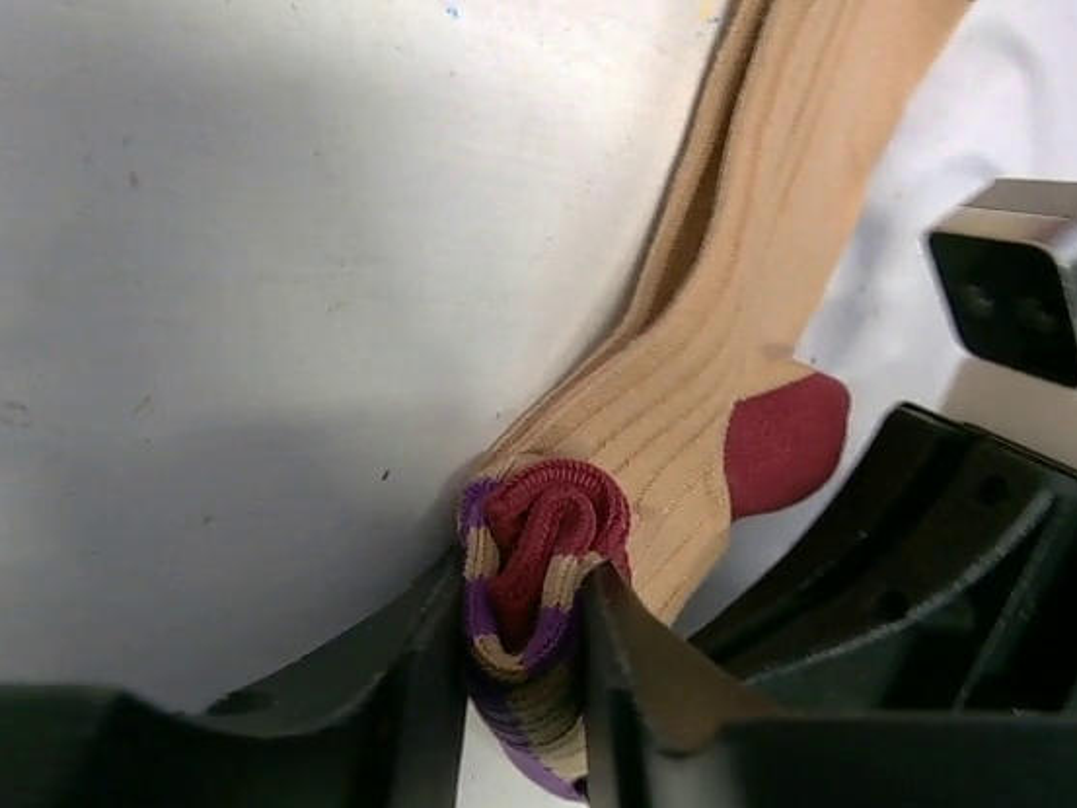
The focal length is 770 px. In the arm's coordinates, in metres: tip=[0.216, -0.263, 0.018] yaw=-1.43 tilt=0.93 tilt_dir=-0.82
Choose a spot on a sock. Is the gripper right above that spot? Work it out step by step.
Sock: pixel (690, 427)
Where the gripper would land: (485, 543)
Error right in the image ≈ 0.051 m
Error up in the image ≈ 0.016 m
Image right, in the arm's axes = (cos(yaw), sin(yaw)) = (cos(-1.43), sin(-1.43)) = (0.140, -0.990)
Image up, in the arm's axes = (-sin(yaw), cos(yaw)) = (0.990, 0.140)
Move = error right × image right + error up × image up = 0.051 × (0.140, -0.990) + 0.016 × (0.990, 0.140) = (0.023, -0.048) m
Goal = tip + move = (0.216, -0.263) + (0.023, -0.048) = (0.239, -0.311) m
Length of the move = √(0.023² + (-0.048)²) = 0.053 m
Lined up (within 0.02 m)? 0.053 ≥ 0.02, so no
